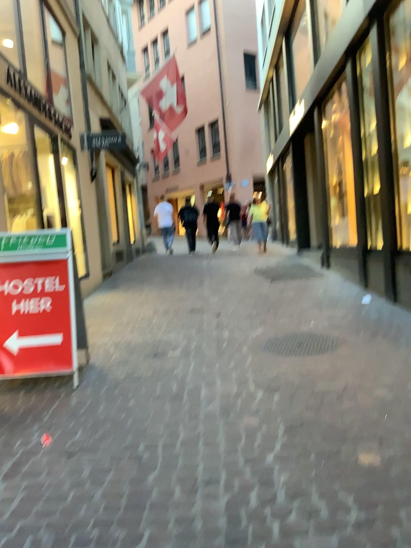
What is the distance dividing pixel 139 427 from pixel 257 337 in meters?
2.11

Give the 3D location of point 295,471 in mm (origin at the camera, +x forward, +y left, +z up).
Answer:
(2257, -427, -941)

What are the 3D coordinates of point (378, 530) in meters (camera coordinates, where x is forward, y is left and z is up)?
(1.81, -0.66, -0.97)

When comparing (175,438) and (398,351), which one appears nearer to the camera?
(175,438)

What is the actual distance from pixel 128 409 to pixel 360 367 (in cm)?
176

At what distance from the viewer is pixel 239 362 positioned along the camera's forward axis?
4066 millimetres

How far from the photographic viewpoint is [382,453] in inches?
91.5

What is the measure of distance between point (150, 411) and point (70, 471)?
31.9 inches

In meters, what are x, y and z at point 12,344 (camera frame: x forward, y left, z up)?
(3.52, 1.43, -0.53)

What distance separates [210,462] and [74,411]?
1.18m

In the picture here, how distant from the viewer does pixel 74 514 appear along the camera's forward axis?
6.72ft

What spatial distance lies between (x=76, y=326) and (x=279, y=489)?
238cm

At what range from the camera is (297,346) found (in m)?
4.33

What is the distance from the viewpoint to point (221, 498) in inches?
82.9

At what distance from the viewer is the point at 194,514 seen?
201 centimetres

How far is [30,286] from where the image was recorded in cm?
357

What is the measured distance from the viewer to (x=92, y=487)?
2.25 meters

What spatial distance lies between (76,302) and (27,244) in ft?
2.02

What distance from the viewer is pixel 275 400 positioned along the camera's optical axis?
3.16 m
